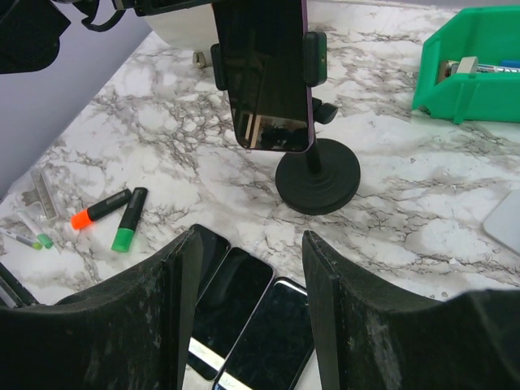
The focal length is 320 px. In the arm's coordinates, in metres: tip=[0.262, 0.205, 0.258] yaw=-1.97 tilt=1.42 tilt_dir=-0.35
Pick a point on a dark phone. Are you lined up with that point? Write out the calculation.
Dark phone: at (261, 32)
Where the gripper would land if it went straight down: (320, 324)
Gap right in the picture ≈ 0.007 m, after correcting for the viewing angle (in raw pixels, the point is left of the landing spot)
Gap up in the picture ≈ 0.157 m
Picture right, in the arm's axes = (cos(yaw), sin(yaw)) = (cos(-1.97), sin(-1.97)) = (-0.389, -0.921)
Picture up, in the arm's axes = (-sin(yaw), cos(yaw)) = (0.921, -0.389)
Move = gap right * picture right + gap up * picture up = 0.007 * (-0.389, -0.921) + 0.157 * (0.921, -0.389) = (0.142, -0.068) m
New position = tip + move = (0.262, 0.205) + (0.142, -0.068) = (0.404, 0.137) m
Length of the move = sqrt(0.142^2 + (-0.068)^2) = 0.157 m
Lined up (within 0.02 m)? 0.157 >= 0.02, so no
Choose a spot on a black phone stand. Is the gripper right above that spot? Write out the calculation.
Black phone stand: at (318, 179)
Where the gripper would land if it went straight down: (320, 324)
Gap right in the picture ≈ 0.018 m
Gap up in the picture ≈ 0.173 m
Picture right, in the arm's axes = (cos(yaw), sin(yaw)) = (cos(-1.97), sin(-1.97)) = (-0.389, -0.921)
Picture up, in the arm's axes = (-sin(yaw), cos(yaw)) = (0.921, -0.389)
Move = gap right * picture right + gap up * picture up = 0.018 * (-0.389, -0.921) + 0.173 * (0.921, -0.389) = (0.152, -0.084) m
New position = tip + move = (0.262, 0.205) + (0.152, -0.084) = (0.414, 0.121) m
Length of the move = sqrt(0.152^2 + (-0.084)^2) = 0.174 m
Lined up (within 0.02 m)? 0.174 >= 0.02, so no
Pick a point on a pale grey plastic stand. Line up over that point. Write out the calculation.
Pale grey plastic stand: at (502, 223)
Where the gripper would land if it went straight down: (320, 324)
Gap right in the picture ≈ 0.204 m
Gap up in the picture ≈ 0.088 m
Picture right, in the arm's axes = (cos(yaw), sin(yaw)) = (cos(-1.97), sin(-1.97)) = (-0.389, -0.921)
Picture up, in the arm's axes = (-sin(yaw), cos(yaw)) = (0.921, -0.389)
Move = gap right * picture right + gap up * picture up = 0.204 * (-0.389, -0.921) + 0.088 * (0.921, -0.389) = (0.002, -0.222) m
New position = tip + move = (0.262, 0.205) + (0.002, -0.222) = (0.264, -0.017) m
Length of the move = sqrt(0.002^2 + (-0.222)^2) = 0.222 m
Lined up already (within 0.02 m)? 0.222 >= 0.02, so no
